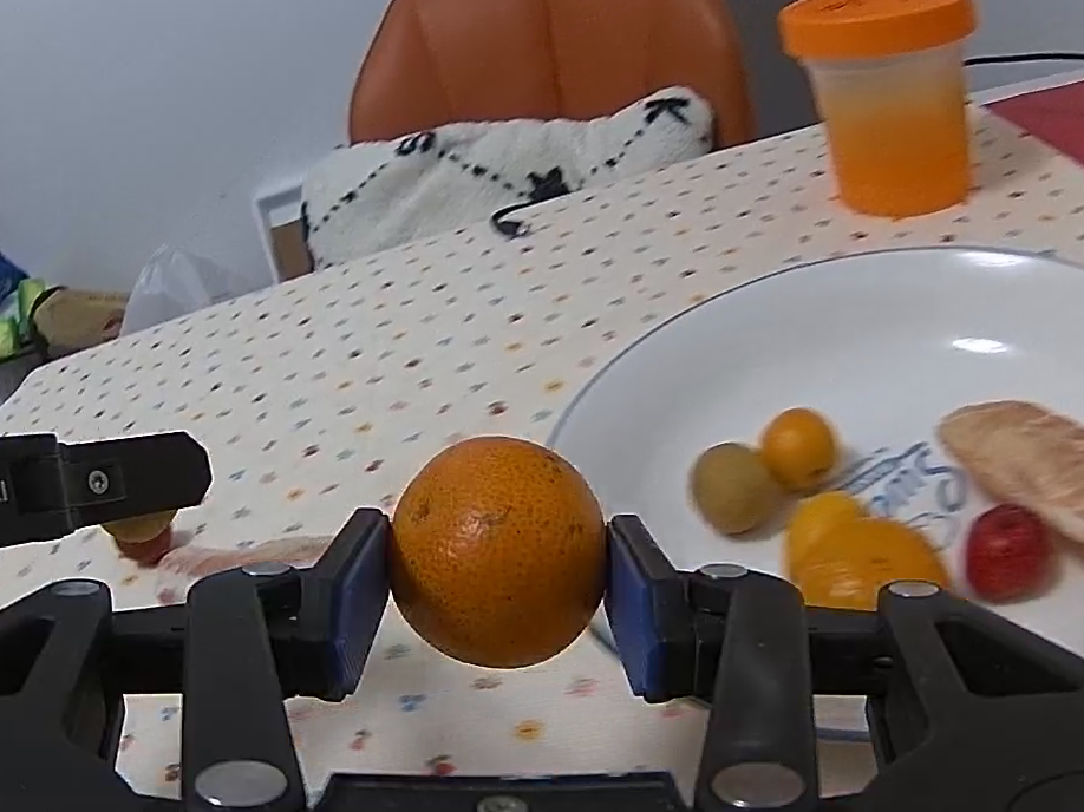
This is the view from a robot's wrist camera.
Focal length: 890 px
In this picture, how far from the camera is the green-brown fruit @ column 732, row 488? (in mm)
approx. 241 mm

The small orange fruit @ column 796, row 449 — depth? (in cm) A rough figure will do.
approx. 25 cm

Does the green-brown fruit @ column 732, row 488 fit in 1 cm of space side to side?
no

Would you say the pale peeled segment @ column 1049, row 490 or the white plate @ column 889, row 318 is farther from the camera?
the white plate

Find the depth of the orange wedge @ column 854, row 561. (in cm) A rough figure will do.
approx. 19 cm

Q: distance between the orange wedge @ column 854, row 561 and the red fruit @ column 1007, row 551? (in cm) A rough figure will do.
approx. 4 cm

